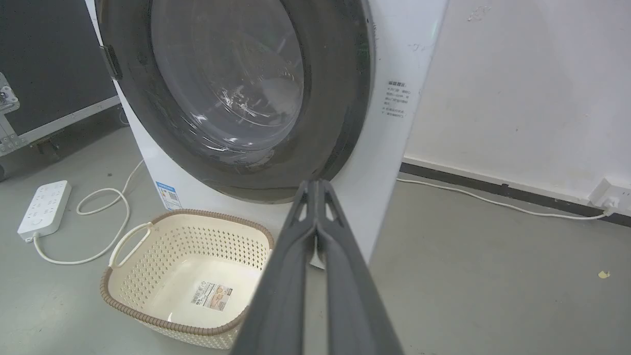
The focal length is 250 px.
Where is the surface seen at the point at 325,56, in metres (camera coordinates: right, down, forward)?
(0.012, -0.147, 0.302)

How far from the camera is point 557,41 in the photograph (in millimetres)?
618

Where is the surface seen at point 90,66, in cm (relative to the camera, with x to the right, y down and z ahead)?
(-91.6, -45.2, 95.9)

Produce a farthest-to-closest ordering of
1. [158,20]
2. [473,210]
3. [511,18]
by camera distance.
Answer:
1. [473,210]
2. [511,18]
3. [158,20]

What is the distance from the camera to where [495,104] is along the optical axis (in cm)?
75.1

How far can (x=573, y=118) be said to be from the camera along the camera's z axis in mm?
696

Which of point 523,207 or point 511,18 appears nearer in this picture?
point 511,18

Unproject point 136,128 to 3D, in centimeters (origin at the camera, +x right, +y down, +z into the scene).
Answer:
(-42.2, -11.4, 57.3)

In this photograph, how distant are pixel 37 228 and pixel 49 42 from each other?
2.157 ft

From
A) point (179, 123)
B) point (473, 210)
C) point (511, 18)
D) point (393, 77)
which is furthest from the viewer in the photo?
point (473, 210)

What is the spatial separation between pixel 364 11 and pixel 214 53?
293 mm

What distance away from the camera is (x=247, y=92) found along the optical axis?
45.7 cm

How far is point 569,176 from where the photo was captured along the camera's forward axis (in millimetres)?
784

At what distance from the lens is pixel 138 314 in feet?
1.30

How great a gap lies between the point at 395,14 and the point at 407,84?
8.0 centimetres

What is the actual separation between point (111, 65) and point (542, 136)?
110.9cm

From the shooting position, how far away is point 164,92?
1.542 ft

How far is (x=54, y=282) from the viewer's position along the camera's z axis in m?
0.58

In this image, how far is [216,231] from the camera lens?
60.5cm

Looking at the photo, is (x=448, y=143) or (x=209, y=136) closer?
(x=209, y=136)

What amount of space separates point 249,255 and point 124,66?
1.546 feet

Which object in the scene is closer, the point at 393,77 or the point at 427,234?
the point at 393,77

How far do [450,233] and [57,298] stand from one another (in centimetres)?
105.0
